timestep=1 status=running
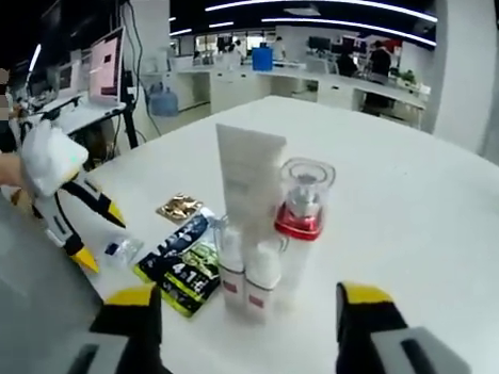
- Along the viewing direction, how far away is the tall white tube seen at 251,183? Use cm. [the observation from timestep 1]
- 17.3 centimetres
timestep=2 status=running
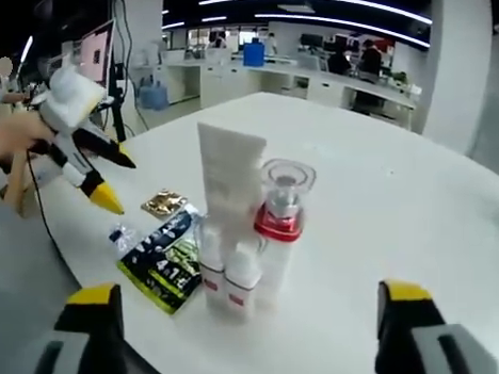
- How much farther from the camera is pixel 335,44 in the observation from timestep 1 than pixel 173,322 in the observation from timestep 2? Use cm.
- 350.0 centimetres
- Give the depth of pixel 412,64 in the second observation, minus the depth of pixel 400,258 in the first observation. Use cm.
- 315.1 centimetres
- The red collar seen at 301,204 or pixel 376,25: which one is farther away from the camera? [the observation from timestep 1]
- pixel 376,25
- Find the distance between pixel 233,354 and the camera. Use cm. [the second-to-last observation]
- 17.9 centimetres
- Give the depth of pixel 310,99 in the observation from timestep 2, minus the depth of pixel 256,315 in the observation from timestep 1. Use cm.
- 200.2 centimetres
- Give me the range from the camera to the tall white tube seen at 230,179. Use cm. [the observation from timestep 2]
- 17.1 centimetres
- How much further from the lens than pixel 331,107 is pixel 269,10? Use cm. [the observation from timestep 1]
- 314.2 centimetres
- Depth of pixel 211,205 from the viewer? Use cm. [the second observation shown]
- 19.3 centimetres
